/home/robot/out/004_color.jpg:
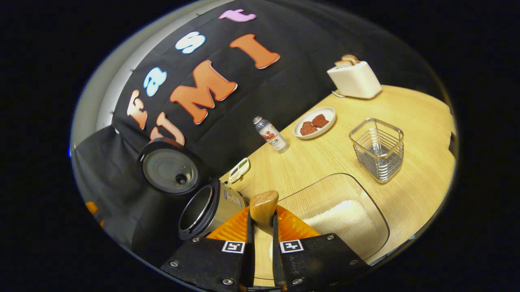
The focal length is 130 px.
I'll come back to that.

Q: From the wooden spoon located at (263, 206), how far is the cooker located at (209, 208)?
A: 8.8 in
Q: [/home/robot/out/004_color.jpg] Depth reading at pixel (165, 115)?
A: 25.3 in
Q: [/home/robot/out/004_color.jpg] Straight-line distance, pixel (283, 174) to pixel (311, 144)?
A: 6.3 in
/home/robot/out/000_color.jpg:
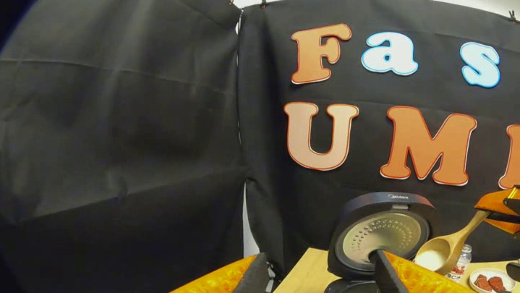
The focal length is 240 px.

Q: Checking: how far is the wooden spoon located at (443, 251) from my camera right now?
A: 8.9 in
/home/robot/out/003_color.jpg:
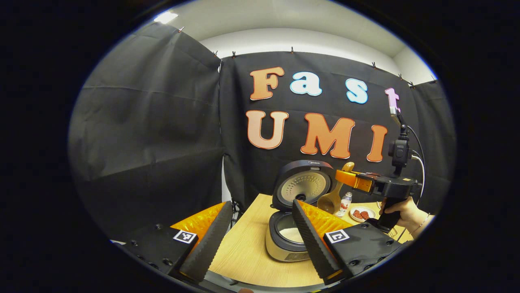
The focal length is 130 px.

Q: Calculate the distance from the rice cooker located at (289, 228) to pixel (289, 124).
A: 26.1 in
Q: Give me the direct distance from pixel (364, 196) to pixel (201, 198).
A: 47.6 in
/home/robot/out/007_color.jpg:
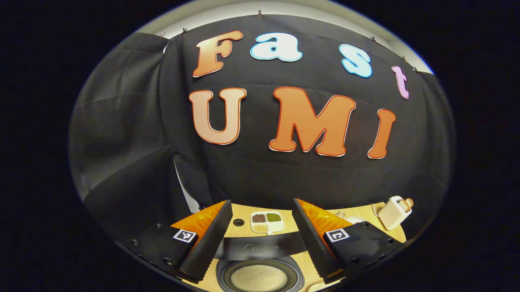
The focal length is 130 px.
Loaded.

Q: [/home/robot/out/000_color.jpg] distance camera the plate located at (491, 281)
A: 12.6 in
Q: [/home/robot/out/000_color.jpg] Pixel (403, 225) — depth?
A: 12.8 in
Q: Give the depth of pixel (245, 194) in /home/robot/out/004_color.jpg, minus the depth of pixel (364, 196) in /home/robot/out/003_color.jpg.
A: -8.5 in
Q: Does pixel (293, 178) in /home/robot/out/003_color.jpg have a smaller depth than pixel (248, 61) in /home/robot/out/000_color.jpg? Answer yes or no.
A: yes
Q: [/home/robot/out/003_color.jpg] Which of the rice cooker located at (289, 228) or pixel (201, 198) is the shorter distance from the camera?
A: the rice cooker located at (289, 228)
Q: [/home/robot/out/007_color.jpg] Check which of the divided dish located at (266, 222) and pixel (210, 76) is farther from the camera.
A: the divided dish located at (266, 222)
